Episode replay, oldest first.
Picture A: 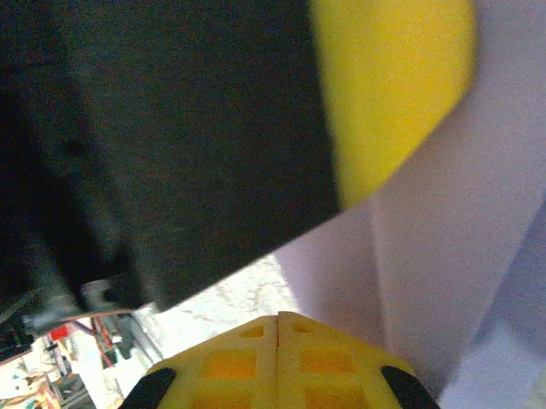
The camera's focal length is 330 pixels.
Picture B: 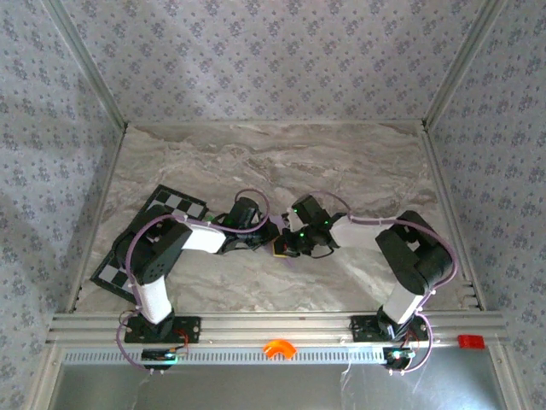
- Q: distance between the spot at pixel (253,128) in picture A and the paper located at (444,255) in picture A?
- roughly 6.1 cm
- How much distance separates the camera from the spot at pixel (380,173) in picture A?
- roughly 4.6 cm
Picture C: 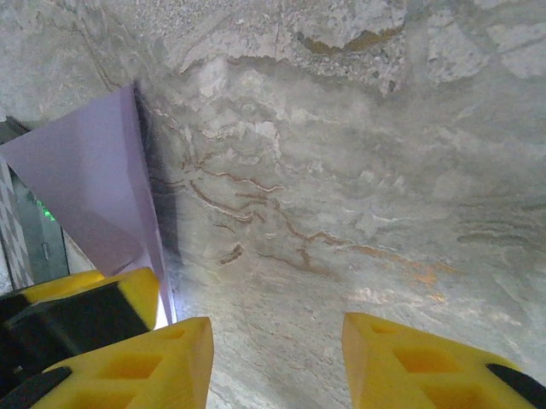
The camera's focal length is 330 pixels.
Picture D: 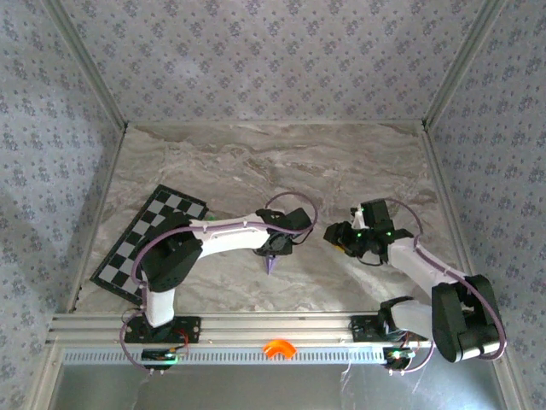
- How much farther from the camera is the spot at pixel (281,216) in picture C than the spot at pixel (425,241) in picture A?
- 7.0 cm
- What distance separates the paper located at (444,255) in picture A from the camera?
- roughly 7.9 cm
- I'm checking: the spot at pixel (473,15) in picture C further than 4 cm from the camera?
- yes
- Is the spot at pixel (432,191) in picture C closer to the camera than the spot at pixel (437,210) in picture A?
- no
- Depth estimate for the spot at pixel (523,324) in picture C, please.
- roughly 9.5 cm
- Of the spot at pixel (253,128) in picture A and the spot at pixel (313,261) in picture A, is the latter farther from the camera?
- yes
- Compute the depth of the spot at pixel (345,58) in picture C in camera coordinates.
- roughly 11.3 cm
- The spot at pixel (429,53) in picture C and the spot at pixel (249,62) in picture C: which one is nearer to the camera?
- the spot at pixel (429,53) in picture C
